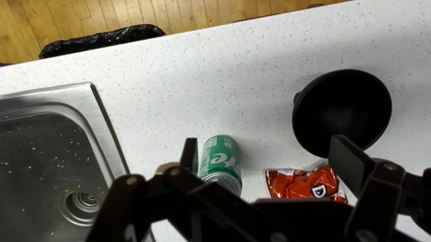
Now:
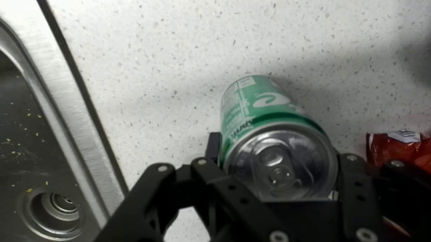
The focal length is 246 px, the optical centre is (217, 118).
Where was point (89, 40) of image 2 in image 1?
[122, 120]
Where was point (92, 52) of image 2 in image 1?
[123, 126]
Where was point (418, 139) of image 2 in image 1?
[292, 174]
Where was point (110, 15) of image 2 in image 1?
[134, 110]
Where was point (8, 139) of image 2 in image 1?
[55, 157]
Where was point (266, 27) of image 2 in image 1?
[212, 117]
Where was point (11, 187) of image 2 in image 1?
[54, 188]
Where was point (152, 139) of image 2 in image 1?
[153, 169]
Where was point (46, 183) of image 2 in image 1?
[79, 186]
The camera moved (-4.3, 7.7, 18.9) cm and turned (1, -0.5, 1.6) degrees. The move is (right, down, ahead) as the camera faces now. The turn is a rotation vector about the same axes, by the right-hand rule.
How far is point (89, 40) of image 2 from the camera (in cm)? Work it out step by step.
Same point in image 1: (122, 120)
Lens distortion: small
With the camera's turn undone = (122, 120) rotated by (-1, 0.5, -1.6) degrees = (125, 127)
Parallax in y = 127 - 40 = 87 px
Pixels from centre = 127 - 118 = 9 px
Depth = (focal length × move down - pixels from centre × move ahead) / parallax = (246 × 7.7 - 9 × 18.9) / 87 = (1894.2 - 170.1) / 87 = 1724.1 / 87 = 19.8 cm
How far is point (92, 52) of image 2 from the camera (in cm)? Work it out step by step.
Same point in image 1: (123, 126)
Lens distortion: small
With the camera's turn undone = (123, 126) rotated by (-1, 0.5, -1.6) degrees = (126, 133)
Parallax in y = 133 - 52 = 81 px
Pixels from centre = 133 - 118 = 15 px
Depth = (focal length × move down - pixels from centre × move ahead) / parallax = (246 × 7.7 - 15 × 18.9) / 81 = (1894.2 - 283.5) / 81 = 1610.7 / 81 = 19.9 cm
